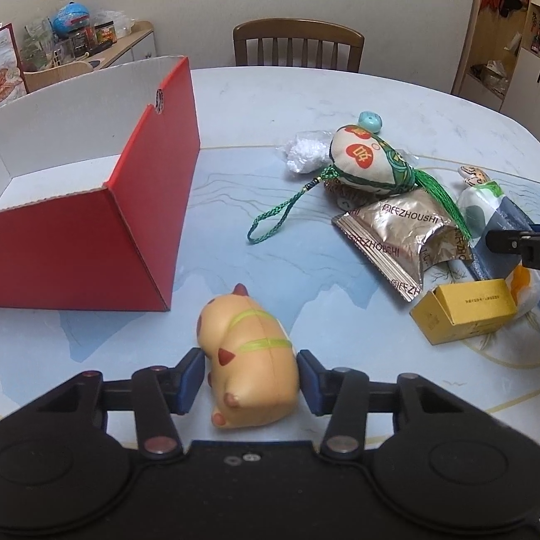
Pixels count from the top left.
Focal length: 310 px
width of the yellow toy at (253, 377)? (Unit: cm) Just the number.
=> 3.9
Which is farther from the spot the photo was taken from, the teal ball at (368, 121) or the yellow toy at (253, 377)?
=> teal ball
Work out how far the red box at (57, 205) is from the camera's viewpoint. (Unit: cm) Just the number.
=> 11.5
